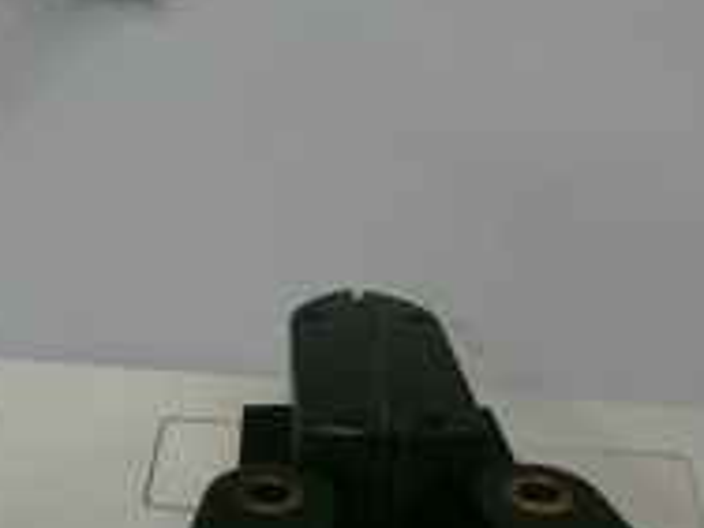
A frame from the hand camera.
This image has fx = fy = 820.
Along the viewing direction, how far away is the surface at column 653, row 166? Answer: 18.3 centimetres
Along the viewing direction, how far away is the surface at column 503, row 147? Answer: 18.7 centimetres
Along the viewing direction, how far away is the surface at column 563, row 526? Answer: 6.4 centimetres
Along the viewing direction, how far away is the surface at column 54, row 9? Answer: 22.2 centimetres
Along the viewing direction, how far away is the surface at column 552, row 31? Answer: 21.5 centimetres
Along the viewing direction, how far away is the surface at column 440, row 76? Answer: 20.3 centimetres
